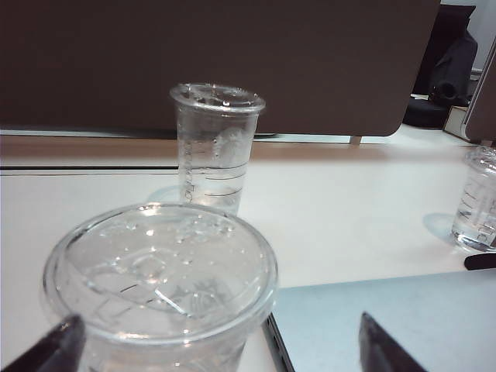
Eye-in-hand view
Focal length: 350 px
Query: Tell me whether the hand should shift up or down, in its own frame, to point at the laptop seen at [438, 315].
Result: Down.
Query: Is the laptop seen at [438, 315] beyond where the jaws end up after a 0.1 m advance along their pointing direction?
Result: Yep.
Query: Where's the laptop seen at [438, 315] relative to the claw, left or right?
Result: Right.
